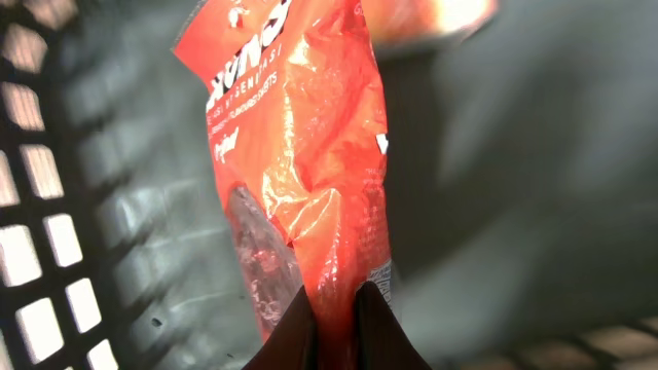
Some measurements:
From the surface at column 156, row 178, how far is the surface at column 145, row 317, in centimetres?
about 8.1 centimetres

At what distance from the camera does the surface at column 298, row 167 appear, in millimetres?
about 83 millimetres

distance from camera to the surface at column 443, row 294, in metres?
about 0.195 metres

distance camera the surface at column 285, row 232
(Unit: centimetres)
about 8.6 centimetres

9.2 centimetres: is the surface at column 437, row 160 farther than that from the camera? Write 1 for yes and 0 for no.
1

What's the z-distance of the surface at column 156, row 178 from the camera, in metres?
about 0.189 metres

